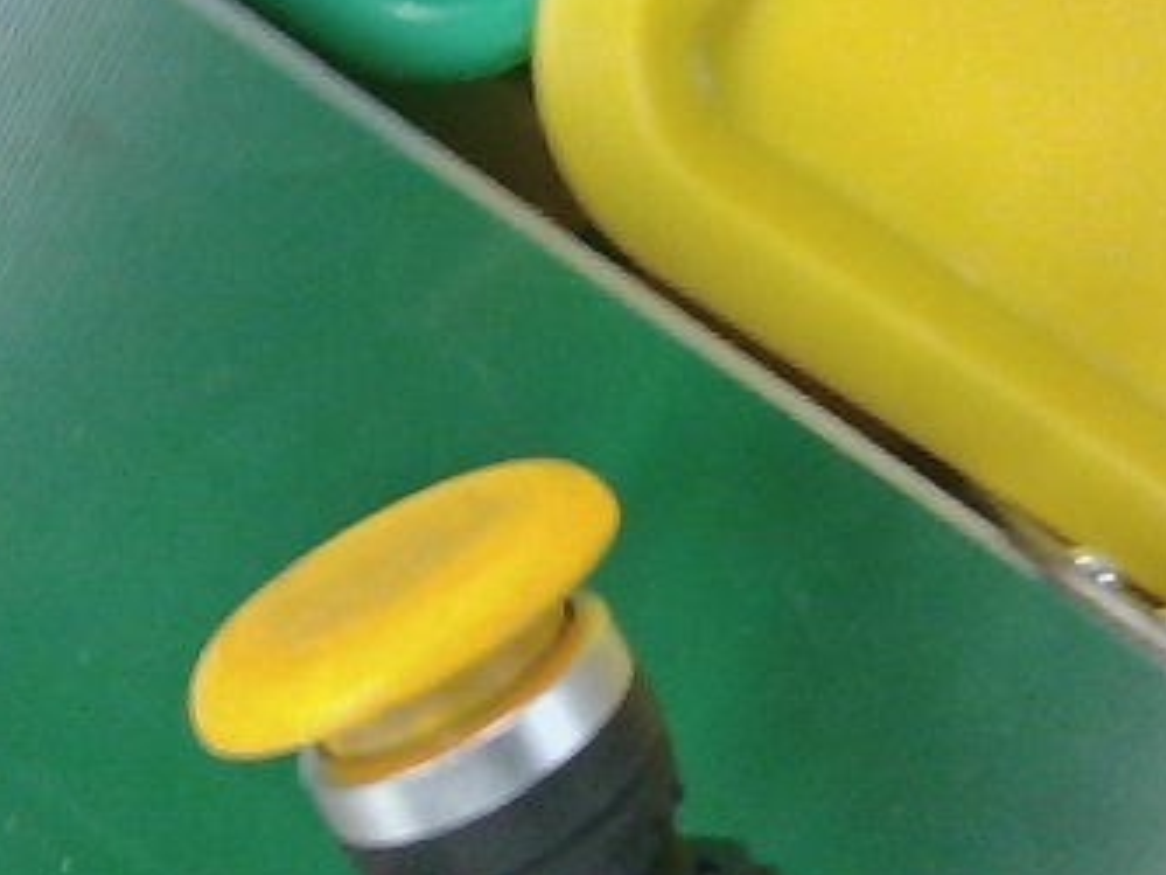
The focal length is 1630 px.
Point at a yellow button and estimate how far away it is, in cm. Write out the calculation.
Position in the image: (418, 610)
Edges: (205, 740), (619, 511)
Size in the image = sqrt((619 - 205)**2 + (740 - 511)**2) = 473 px
True size ~ 4.2 cm
Depth = focal length * true size / size in the image = 1630 * 4.2 / 473 = 14.5 cm
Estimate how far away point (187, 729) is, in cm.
23.3
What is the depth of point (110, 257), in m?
0.224
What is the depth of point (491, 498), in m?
0.151
